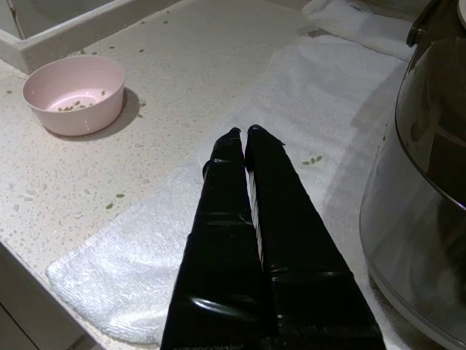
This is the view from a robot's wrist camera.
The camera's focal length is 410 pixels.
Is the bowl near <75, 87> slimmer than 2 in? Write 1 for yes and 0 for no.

0

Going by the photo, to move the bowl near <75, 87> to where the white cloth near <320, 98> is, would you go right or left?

right

